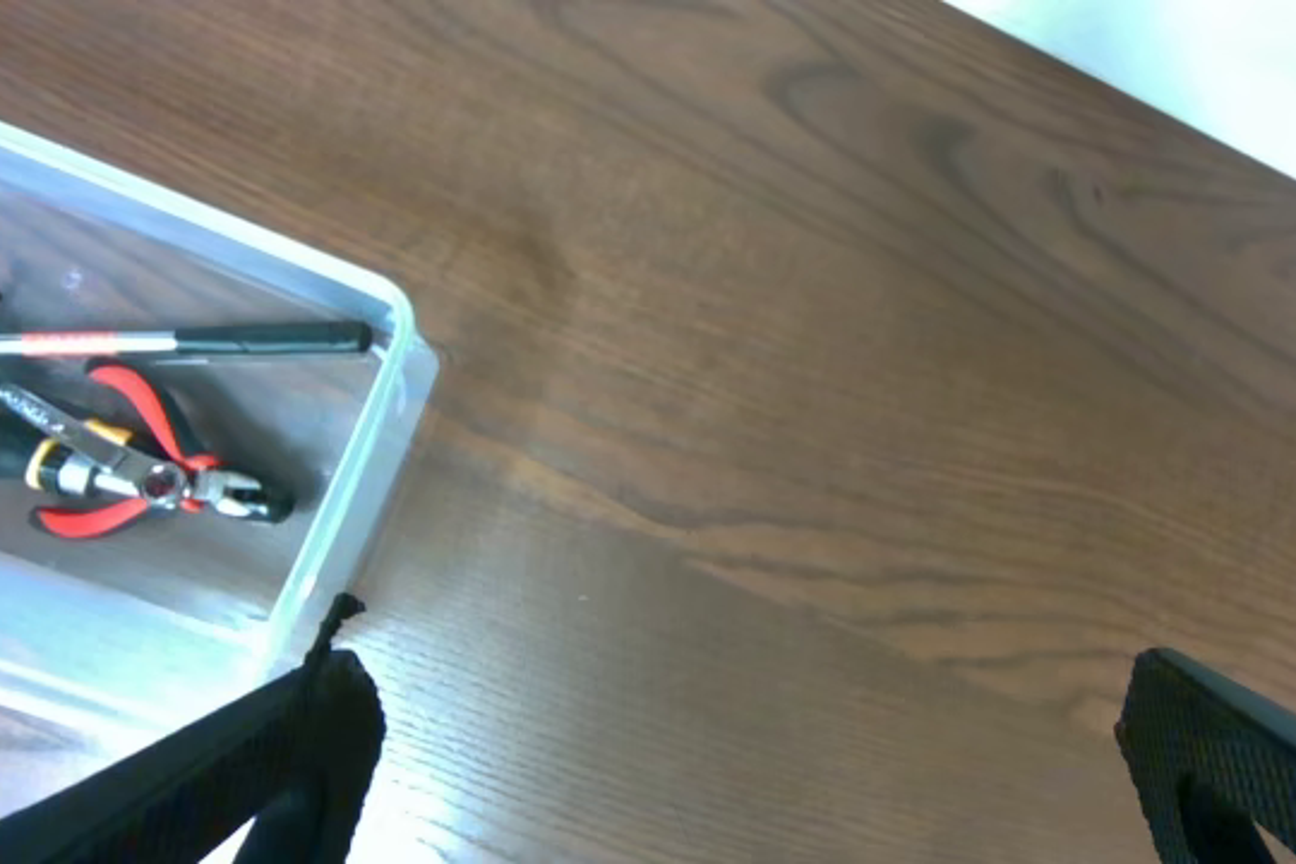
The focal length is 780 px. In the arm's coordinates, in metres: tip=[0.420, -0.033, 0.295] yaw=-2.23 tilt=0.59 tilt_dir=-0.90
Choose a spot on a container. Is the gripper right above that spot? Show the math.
Container: at (145, 620)
Spot straight below the gripper: (652, 579)
Offset right in the picture ≈ -0.236 m
Offset up in the picture ≈ -0.020 m
Picture right, in the arm's axes = (cos(yaw), sin(yaw)) = (cos(-2.23), sin(-2.23)) = (-0.612, -0.790)
Picture up, in the arm's axes = (-sin(yaw), cos(yaw)) = (0.790, -0.612)
Move = offset right · picture right + offset up · picture up = -0.236 · (-0.612, -0.790) + (-0.020) · (0.790, -0.612) = (0.129, 0.199) m
Goal = tip + move = (0.420, -0.033) + (0.129, 0.199) = (0.549, 0.166) m
Length of the move = √(0.129² + 0.199²) = 0.237 m
Lined up (within 0.02 m)? 0.237 ≥ 0.02, so no
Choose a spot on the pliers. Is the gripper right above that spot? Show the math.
Pliers: at (82, 466)
Spot straight below the gripper: (652, 579)
Offset right in the picture ≈ -0.250 m
Offset up in the picture ≈ 0.049 m
Picture right, in the arm's axes = (cos(yaw), sin(yaw)) = (cos(-2.23), sin(-2.23)) = (-0.612, -0.790)
Picture up, in the arm's axes = (-sin(yaw), cos(yaw)) = (0.790, -0.612)
Move = offset right · picture right + offset up · picture up = -0.250 · (-0.612, -0.790) + 0.049 · (0.790, -0.612) = (0.192, 0.168) m
Goal = tip + move = (0.420, -0.033) + (0.192, 0.168) = (0.612, 0.135) m
Length of the move = √(0.192² + 0.168²) = 0.255 m
Lined up (within 0.02 m)? 0.255 ≥ 0.02, so no
